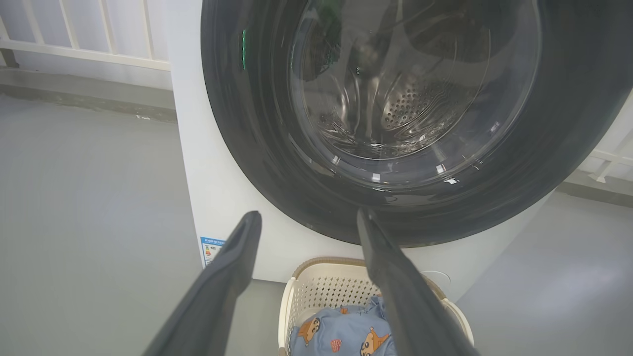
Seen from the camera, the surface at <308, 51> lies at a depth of 0.294 metres.
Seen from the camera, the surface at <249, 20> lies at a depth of 0.250 metres.
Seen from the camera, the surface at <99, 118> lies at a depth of 1.035 metres.
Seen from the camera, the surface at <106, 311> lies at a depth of 0.437 metres.
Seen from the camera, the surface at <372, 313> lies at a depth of 0.431 metres.
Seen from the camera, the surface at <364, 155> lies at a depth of 0.392 metres.
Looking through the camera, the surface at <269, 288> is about 0.529 metres away.
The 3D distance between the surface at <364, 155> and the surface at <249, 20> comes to 0.243 metres.
